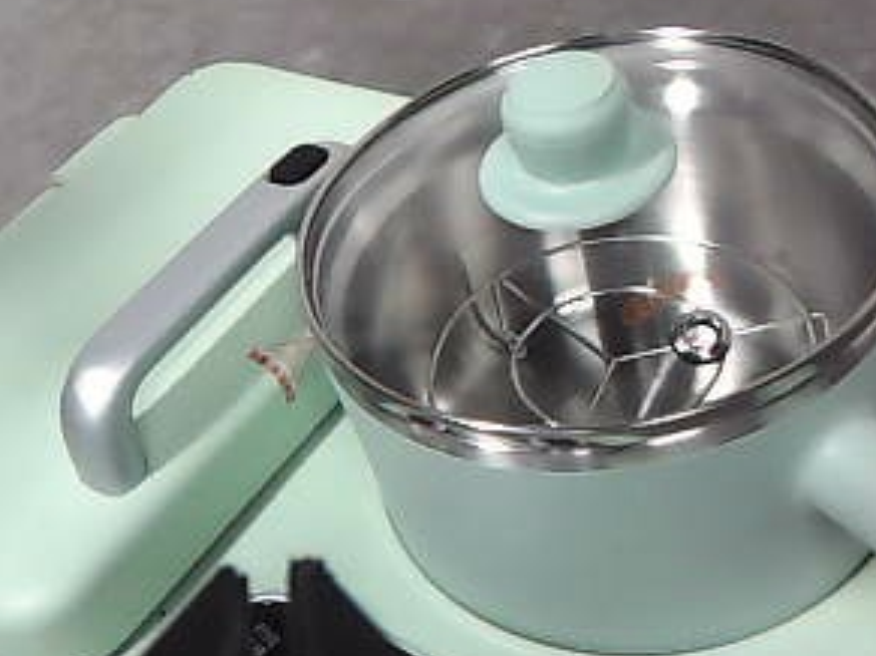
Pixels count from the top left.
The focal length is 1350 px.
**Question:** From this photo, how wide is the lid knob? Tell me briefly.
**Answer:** I'd estimate 0.042 metres.

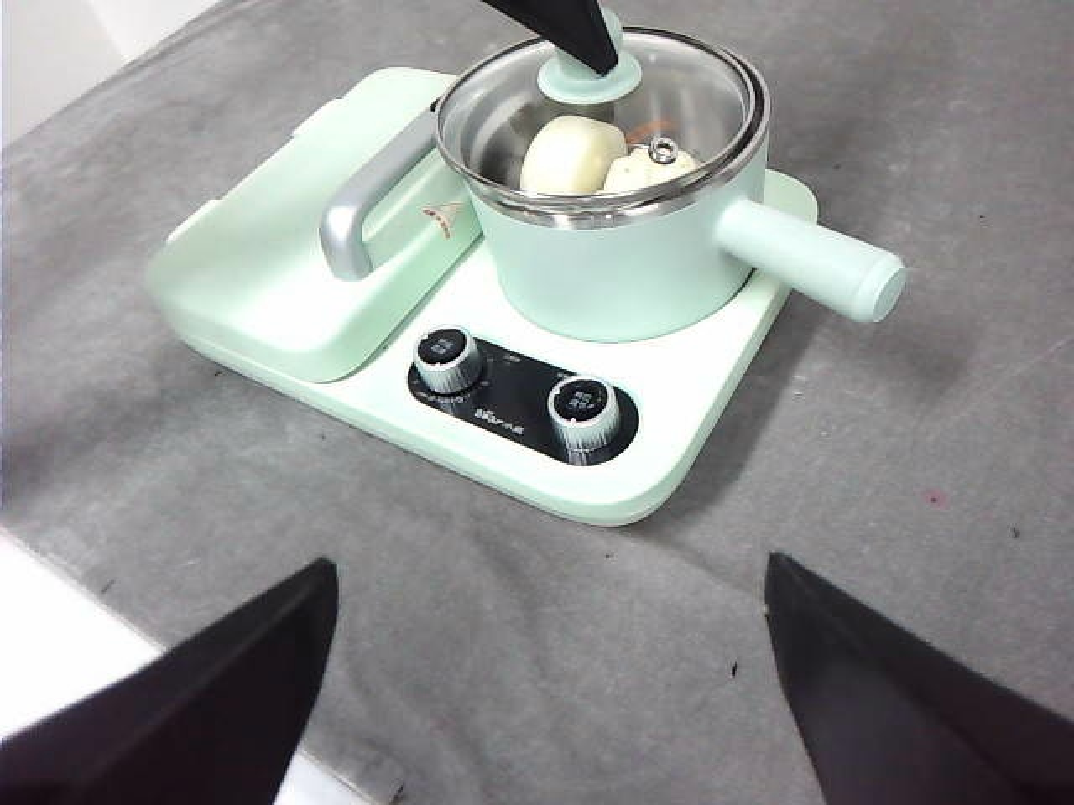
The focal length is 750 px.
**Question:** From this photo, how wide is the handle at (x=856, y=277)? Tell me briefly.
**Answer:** I'd estimate 0.029 metres.

